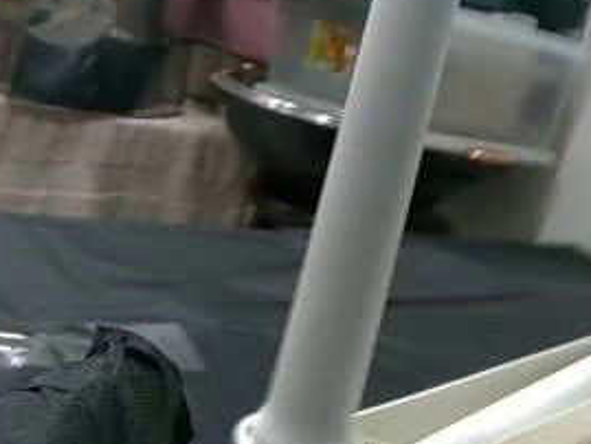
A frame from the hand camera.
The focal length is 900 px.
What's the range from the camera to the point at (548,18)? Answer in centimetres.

104.8 centimetres.

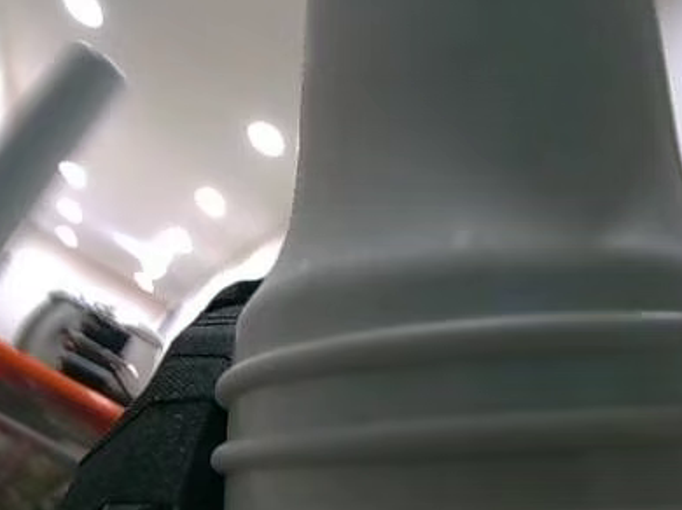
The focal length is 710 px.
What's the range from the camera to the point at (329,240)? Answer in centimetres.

6.3 centimetres.

